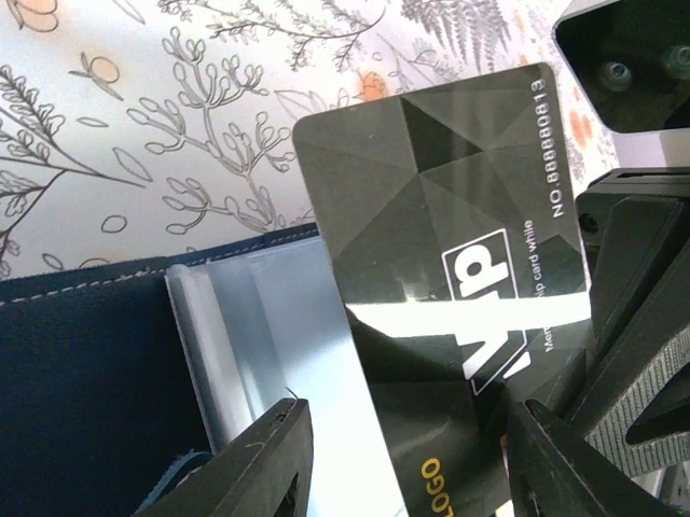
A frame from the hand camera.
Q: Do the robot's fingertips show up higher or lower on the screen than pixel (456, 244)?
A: lower
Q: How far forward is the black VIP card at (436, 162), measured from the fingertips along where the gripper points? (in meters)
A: 0.007
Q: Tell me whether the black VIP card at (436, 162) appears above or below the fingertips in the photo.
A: above
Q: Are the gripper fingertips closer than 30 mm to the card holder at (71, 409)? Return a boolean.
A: false
